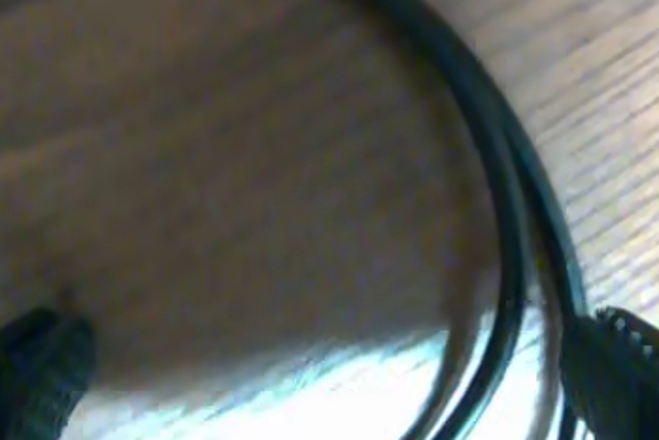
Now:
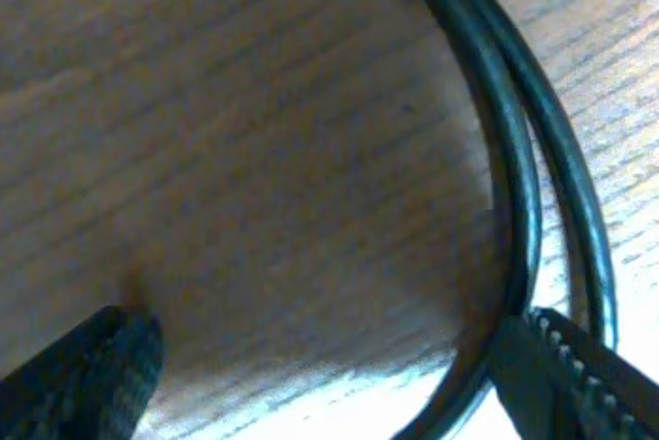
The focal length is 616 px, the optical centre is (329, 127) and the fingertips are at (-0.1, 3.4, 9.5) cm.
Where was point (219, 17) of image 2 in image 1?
[228, 81]
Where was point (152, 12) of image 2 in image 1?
[163, 75]
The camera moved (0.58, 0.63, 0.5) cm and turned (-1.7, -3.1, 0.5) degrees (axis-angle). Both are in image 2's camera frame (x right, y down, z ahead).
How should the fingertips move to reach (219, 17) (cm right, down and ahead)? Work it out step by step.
Same point in image 1: (228, 81)
Lens distortion: small
Corrected for the turn = (228, 81) rotated by (1.7, 3.1, -0.5) degrees = (261, 64)
Shift in y = 64 − 17 = 47 px
Pixels from centre = 64 − 127 = -63 px
Depth = (focal length × move down − pixels from centre × move ahead) ÷ shift = (616 × 0.63 − (-63) × 0.5) ÷ 47 = (388.08 − (-31.5)) ÷ 47 = 419.58 ÷ 47 = 8.9 cm
Right of the camera = (x − centre x) × depth ÷ focal length = (219 − 329) × 8.9 ÷ 616 = -1.6 cm
Down from the camera = (y − centre y) × depth ÷ focal length = (17 − 127) × 8.9 ÷ 616 = -1.6 cm
From the fingertips = (right, down, depth) − fingertips = (-1.6, -1.6, 8.9) − (-0.1, 3.4, 9.5) = (-1.5, -5.0, -0.6) cm
Between the fingers? no
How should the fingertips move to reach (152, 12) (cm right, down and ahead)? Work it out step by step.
Same point in image 1: (163, 75)
Lens distortion: small
Corrected for the turn = (163, 75) rotated by (1.7, 3.1, -0.5) degrees = (197, 59)
Shift in y = 59 − 12 = 47 px
Pixels from centre = 59 − 127 = -68 px
Depth = (focal length × move down − pixels from centre × move ahead) ÷ shift = (616 × 0.63 − (-68) × 0.5) ÷ 47 = (388.08 − (-34)) ÷ 47 = 422.08 ÷ 47 = 9.0 cm
Right of the camera = (x − centre x) × depth ÷ focal length = (152 − 329) × 9.0 ÷ 616 = -2.6 cm
Down from the camera = (y − centre y) × depth ÷ focal length = (12 − 127) × 9.0 ÷ 616 = -1.7 cm
From the fingertips = (right, down, depth) − fingertips = (-2.6, -1.7, 9.0) − (-0.1, 3.4, 9.5) = (-2.5, -5.1, -0.5) cm
Between the fingers? no
